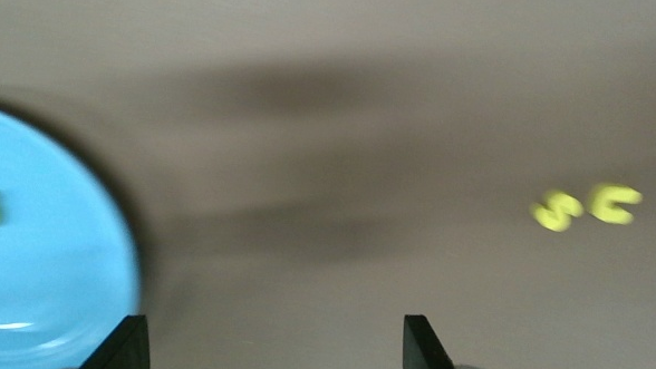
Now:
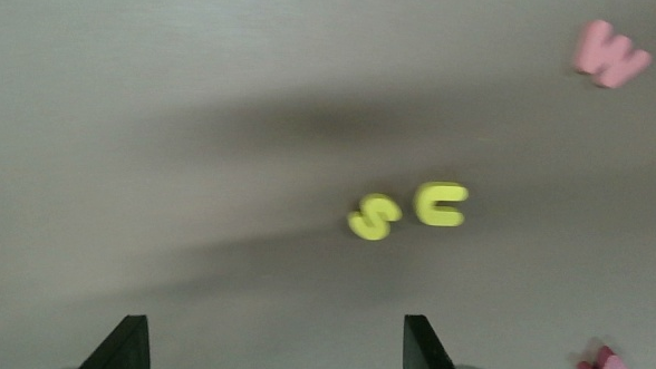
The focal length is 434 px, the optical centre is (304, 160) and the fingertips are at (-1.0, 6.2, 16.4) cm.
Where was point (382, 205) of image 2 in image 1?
[565, 201]
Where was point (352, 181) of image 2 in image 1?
[536, 176]
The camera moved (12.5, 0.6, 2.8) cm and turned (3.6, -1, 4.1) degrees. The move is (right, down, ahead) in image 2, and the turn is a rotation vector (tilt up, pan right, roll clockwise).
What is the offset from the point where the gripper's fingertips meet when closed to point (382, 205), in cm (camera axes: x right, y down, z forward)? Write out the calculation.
Match in image 1: (565, 201)
Lens distortion: small
Without the rotation = (565, 201) rotated by (-3.6, 1, -4.1) degrees = (581, 210)
Disparity in x = 581 - 382 = 199 px
Pixels from centre = 581 - 304 = 277 px
Depth = (focal length * move right - pixels from centre * move ahead) / disparity = (434 * 12.5 - 277 * 2.8) / 199 = (5425 - 775.6) / 199 = 4649.4 / 199 = 23.4 cm
Right of the camera = (x - centre x) * depth / focal length = (382 - 304) * 23.4 / 434 = 4.2 cm
Down from the camera = (y - centre y) * depth / focal length = (205 - 160) * 23.4 / 434 = 2.4 cm
Offset = (right, down, depth) - fingertips = (4.2, 2.4, 23.4) - (-1.0, 6.2, 16.4) = (5.2, -3.8, 7.0) cm
If I closed now, would that point be between the fingertips? no
